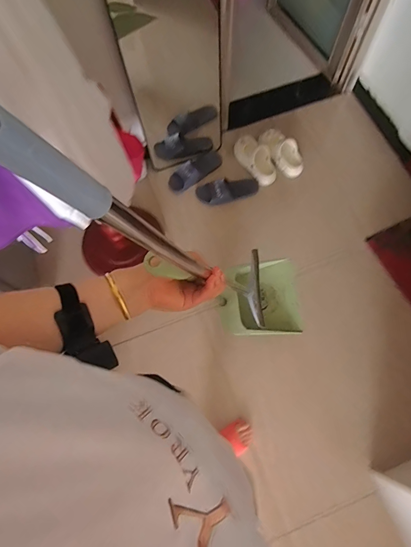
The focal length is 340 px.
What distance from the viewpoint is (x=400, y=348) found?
4.228 feet

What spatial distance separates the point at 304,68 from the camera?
156.7 cm

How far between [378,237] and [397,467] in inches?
35.45

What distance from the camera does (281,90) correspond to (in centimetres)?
157.3

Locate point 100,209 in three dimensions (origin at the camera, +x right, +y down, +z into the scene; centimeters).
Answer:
(-6.3, -3.8, 20.4)

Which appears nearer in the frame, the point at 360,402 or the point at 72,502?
the point at 72,502

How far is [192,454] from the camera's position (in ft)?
0.772

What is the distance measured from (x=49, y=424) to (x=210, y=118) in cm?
155.2

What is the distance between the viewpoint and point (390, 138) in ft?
5.110

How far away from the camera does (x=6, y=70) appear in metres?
0.369

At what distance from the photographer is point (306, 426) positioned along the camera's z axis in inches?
50.38

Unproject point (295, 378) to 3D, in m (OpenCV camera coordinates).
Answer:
(0.365, 0.424, 1.378)

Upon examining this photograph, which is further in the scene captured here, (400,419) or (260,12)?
(260,12)

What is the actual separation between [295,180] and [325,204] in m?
0.164

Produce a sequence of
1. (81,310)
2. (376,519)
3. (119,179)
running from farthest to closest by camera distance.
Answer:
(376,519) > (119,179) > (81,310)

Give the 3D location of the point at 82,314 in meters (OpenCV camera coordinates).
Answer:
(-0.138, 0.046, 0.384)

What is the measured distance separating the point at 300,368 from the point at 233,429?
16.00 inches

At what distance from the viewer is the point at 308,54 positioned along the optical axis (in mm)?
1632

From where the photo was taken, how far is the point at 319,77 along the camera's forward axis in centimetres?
160.2

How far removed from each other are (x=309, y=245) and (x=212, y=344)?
1.923 feet

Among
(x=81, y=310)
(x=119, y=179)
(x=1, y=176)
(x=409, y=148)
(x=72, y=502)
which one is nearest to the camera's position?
(x=72, y=502)

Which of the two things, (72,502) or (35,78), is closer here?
(72,502)

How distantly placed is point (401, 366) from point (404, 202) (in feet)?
2.231
